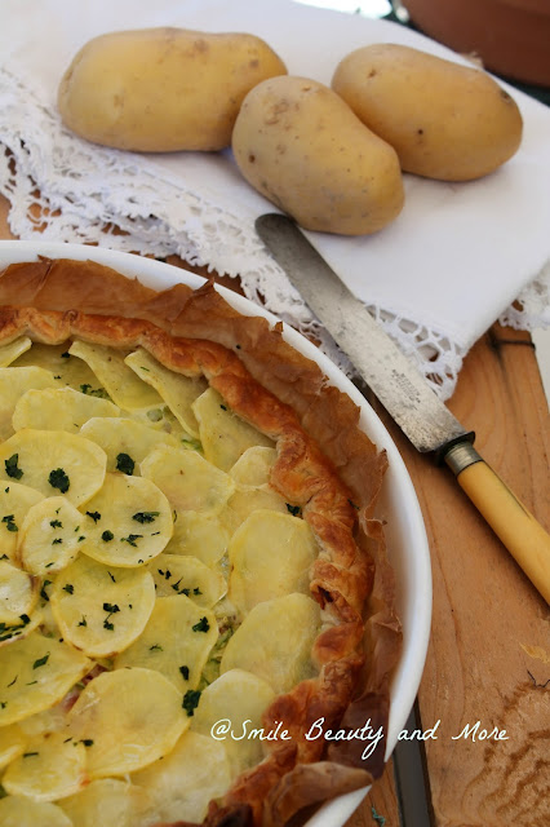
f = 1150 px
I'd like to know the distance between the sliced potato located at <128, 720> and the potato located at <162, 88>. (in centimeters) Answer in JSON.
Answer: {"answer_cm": 34.3}
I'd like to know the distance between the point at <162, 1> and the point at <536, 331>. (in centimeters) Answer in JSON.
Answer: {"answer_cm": 30.4}
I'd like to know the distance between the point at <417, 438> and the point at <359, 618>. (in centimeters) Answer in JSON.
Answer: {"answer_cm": 11.8}
